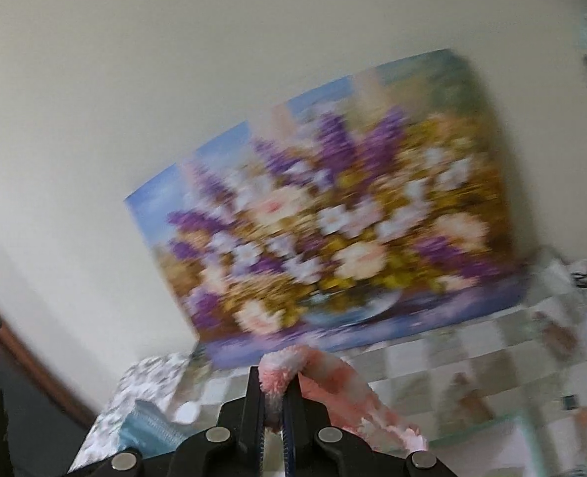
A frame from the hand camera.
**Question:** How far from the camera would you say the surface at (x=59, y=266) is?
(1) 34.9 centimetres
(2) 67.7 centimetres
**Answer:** (2)

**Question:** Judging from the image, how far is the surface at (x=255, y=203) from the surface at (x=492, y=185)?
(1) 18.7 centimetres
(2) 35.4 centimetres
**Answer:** (2)

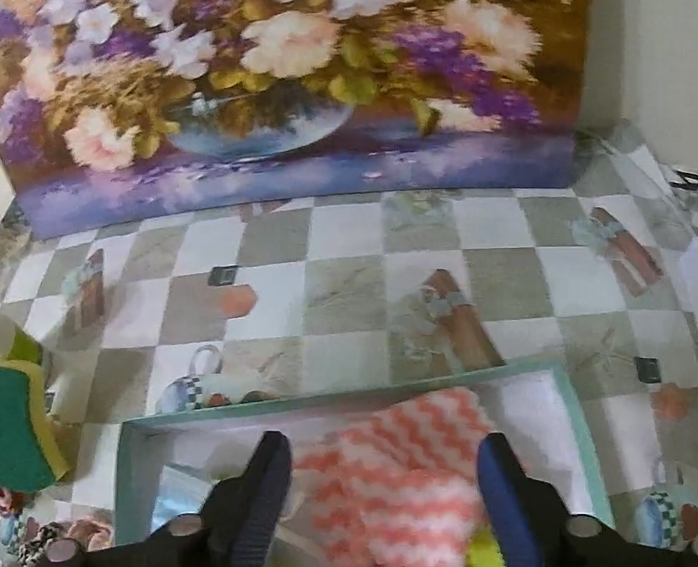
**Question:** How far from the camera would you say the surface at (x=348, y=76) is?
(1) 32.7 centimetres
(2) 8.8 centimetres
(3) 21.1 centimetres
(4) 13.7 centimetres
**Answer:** (1)

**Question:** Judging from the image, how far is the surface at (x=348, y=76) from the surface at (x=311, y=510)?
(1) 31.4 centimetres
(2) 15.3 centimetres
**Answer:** (1)

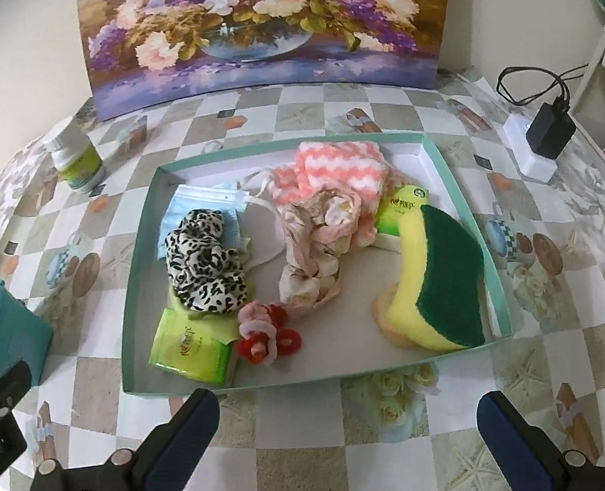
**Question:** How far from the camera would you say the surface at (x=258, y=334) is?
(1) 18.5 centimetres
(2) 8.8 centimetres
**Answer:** (1)

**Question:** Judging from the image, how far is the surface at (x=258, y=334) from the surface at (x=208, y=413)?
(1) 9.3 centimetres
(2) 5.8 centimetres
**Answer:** (1)

